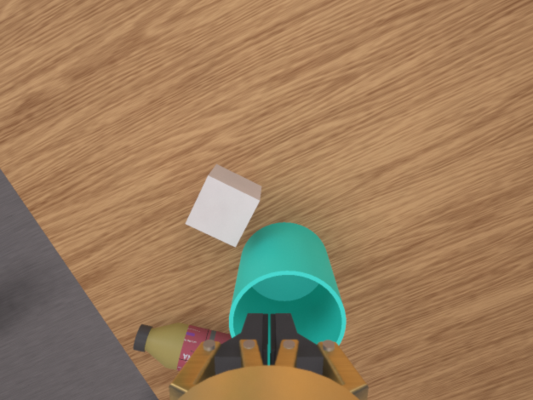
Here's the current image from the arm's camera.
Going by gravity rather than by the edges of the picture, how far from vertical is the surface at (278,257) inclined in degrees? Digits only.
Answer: 0
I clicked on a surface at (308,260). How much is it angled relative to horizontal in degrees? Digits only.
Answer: 90
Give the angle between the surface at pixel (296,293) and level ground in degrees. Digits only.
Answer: 1
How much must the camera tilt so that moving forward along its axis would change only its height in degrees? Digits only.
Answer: 17
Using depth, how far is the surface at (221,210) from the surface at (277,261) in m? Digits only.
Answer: 0.080
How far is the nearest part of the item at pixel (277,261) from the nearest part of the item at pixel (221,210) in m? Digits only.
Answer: 0.016
